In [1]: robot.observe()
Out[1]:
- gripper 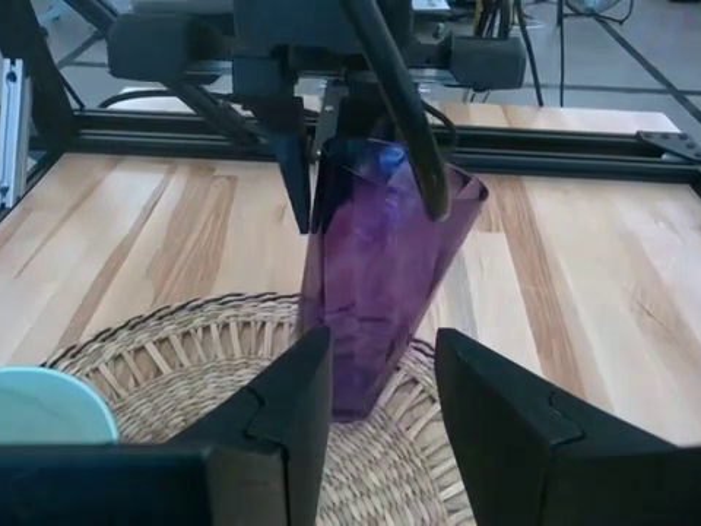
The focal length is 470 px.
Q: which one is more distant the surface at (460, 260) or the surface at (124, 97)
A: surface at (124, 97)
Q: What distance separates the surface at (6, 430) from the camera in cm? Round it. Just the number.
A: 26
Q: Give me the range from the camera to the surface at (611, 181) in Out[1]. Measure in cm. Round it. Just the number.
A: 54
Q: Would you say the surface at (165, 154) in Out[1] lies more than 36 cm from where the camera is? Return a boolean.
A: True
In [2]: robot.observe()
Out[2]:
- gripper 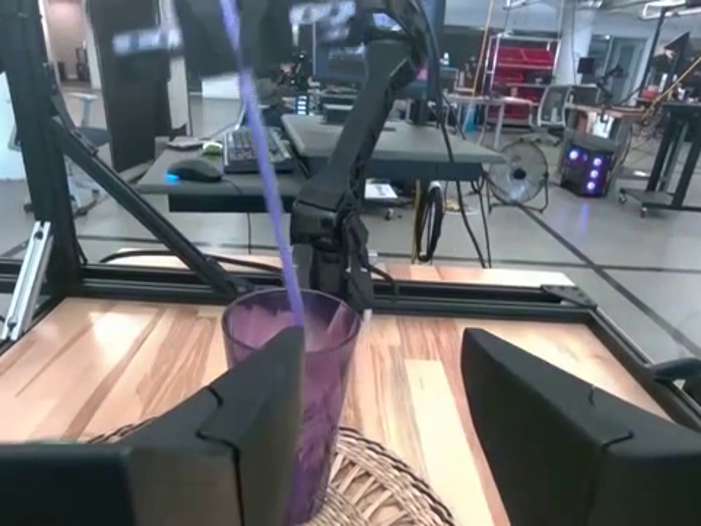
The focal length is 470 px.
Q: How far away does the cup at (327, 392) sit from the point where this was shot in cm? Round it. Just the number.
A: 30
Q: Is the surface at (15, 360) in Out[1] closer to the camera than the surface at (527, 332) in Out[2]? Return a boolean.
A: True
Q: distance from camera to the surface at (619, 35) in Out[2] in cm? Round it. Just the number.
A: 476
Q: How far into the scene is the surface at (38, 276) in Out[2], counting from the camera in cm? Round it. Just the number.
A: 58
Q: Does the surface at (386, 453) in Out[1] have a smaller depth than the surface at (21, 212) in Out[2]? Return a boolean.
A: True
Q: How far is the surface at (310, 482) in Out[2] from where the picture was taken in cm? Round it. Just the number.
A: 33
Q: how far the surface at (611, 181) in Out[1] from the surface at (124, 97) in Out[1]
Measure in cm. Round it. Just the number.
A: 62
